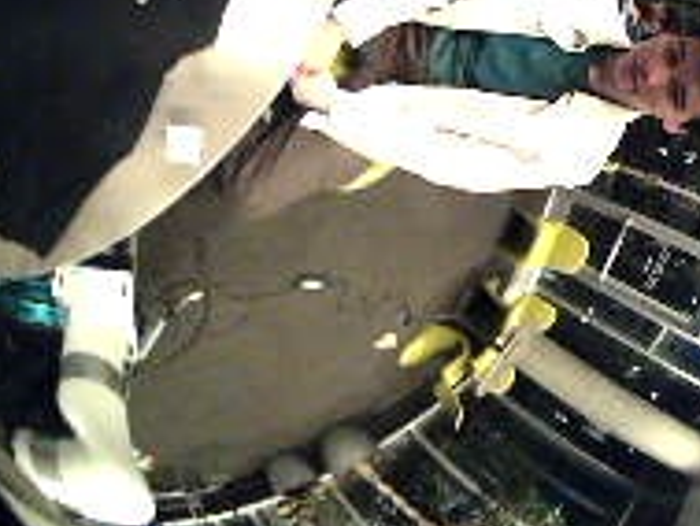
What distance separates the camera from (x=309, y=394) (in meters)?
2.142

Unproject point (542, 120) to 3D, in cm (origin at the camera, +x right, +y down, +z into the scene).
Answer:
(35.4, -24.6, 38.5)

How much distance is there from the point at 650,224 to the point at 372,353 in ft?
9.838

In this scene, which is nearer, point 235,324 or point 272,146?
point 272,146

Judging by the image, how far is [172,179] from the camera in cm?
29.0

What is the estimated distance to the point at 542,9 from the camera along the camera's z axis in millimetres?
279

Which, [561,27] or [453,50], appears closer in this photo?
[561,27]

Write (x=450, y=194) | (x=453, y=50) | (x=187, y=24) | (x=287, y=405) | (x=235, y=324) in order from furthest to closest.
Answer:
(x=287, y=405), (x=450, y=194), (x=235, y=324), (x=453, y=50), (x=187, y=24)

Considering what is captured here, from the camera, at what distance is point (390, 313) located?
6.860 feet

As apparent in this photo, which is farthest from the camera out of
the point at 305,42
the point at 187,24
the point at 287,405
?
the point at 287,405

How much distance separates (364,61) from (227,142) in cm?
38.7

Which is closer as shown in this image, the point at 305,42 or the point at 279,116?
the point at 305,42

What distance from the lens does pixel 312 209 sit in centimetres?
128.7

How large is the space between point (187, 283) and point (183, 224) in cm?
28.0

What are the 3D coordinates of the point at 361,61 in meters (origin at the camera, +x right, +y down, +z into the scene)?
(0.011, -0.435, 0.503)

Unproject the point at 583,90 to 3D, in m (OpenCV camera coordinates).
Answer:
(0.452, -0.309, 0.346)

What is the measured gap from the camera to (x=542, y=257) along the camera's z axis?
231.2 centimetres

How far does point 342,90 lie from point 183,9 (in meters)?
0.388

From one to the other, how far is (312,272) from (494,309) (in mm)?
2234

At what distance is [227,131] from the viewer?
0.291 metres

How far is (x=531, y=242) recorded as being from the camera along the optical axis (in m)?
2.209

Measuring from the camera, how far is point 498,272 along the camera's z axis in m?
2.857

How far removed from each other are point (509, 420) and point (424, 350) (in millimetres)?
3007
